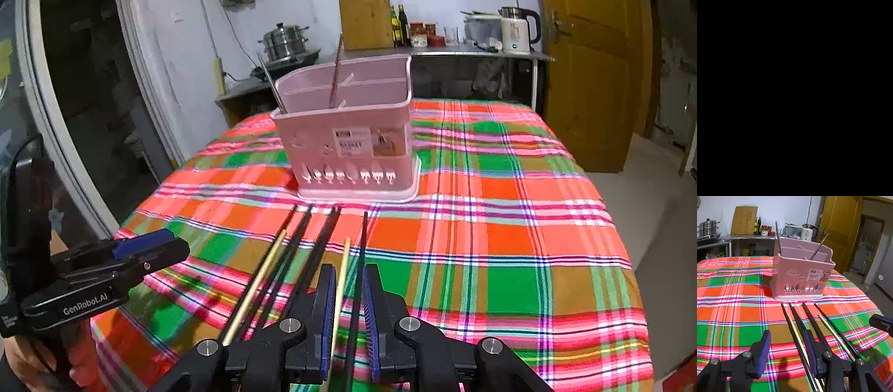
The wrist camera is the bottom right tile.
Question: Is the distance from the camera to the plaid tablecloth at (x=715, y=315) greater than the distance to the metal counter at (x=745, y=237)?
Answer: No

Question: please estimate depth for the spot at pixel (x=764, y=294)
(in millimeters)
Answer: About 281 mm from the camera.

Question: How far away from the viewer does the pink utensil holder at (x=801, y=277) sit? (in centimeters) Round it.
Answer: It's about 26 cm away.

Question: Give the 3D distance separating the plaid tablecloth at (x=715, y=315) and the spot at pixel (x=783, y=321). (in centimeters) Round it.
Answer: Around 15 cm, point to point.

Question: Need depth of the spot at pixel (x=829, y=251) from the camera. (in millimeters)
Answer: The depth is 292 mm.

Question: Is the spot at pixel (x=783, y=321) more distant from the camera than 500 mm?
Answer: No

